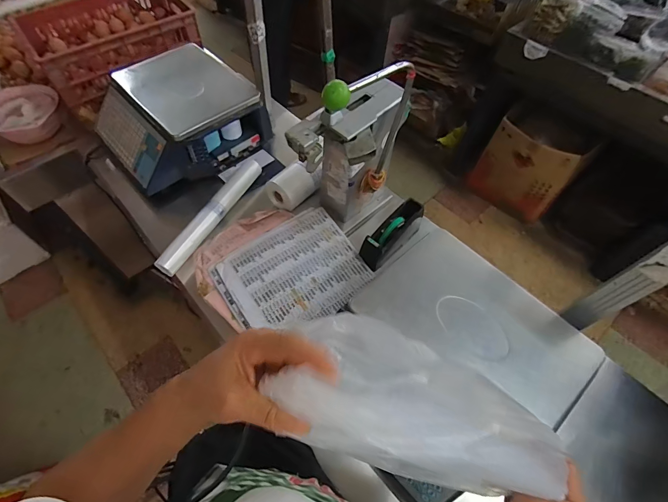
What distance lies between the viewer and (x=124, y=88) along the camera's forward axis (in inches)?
35.92

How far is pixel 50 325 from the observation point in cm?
153.2

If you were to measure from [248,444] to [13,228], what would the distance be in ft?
5.532

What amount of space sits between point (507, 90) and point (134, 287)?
1915mm

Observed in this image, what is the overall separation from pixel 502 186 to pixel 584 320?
135.2 cm

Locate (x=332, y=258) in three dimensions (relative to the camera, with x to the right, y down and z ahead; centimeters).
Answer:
(-0.6, 1.9, 79.4)

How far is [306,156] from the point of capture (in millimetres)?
604

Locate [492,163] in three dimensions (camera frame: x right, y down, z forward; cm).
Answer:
(78.6, -43.6, 179.8)

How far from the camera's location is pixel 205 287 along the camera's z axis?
751mm

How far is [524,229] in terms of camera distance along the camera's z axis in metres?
1.874

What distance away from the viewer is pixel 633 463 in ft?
2.124

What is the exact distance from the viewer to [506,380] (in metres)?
0.526

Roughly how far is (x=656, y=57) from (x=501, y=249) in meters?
0.886

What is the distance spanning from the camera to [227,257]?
0.777m

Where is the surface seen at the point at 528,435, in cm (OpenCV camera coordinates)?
(16.3, 15.6, 29.7)

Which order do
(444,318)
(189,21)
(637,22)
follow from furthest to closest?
(637,22) > (189,21) > (444,318)

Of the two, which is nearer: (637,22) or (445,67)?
(637,22)

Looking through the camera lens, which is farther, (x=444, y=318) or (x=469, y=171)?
(x=469, y=171)

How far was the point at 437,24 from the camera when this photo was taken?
5.383ft

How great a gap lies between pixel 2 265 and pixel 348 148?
1866 millimetres

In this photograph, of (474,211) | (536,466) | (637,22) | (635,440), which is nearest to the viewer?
(536,466)

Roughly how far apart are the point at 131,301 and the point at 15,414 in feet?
2.005
